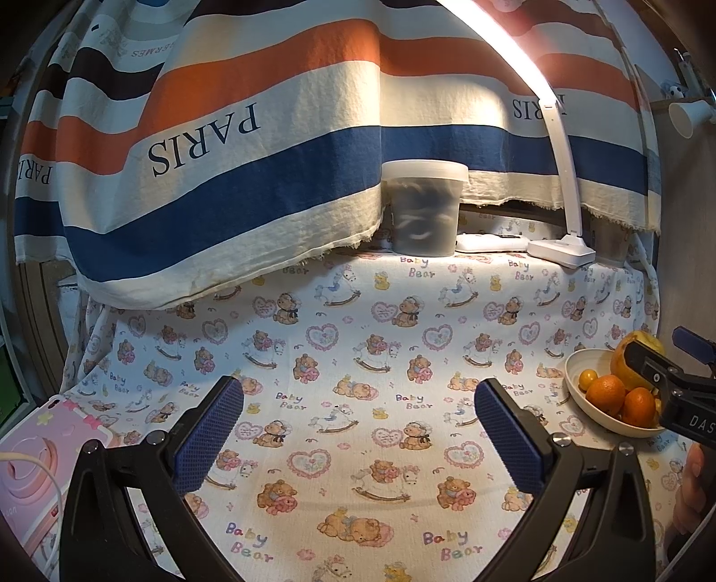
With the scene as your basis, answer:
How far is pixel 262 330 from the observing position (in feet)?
0.990

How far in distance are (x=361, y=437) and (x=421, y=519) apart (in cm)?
10.1

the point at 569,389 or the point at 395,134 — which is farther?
the point at 395,134

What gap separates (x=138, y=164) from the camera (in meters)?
0.182

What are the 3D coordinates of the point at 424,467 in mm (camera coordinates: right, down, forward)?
(55, 137, 190)

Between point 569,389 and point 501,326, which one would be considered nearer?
point 569,389

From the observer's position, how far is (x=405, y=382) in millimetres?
304

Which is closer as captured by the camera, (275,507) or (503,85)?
(275,507)

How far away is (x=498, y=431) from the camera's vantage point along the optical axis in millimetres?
79

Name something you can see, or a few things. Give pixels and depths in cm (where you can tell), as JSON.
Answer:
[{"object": "lit desk lamp", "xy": [562, 249], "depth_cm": 28.3}, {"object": "large yellow fruit", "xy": [618, 365]}, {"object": "printed tablecloth", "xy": [339, 340], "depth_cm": 30.8}, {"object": "small yellow fruit", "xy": [587, 379]}, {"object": "lidded plastic tub", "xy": [425, 208], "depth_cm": 28.1}]

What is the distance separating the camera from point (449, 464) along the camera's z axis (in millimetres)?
189

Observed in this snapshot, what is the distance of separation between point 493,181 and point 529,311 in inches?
6.89

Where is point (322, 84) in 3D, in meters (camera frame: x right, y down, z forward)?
(-0.033, -0.207, 0.203)

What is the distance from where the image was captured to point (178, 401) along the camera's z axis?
0.822ft

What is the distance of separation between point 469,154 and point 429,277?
0.598ft

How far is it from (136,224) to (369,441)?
31.7 centimetres

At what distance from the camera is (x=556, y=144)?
252mm

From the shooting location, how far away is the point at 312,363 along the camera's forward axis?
309 millimetres
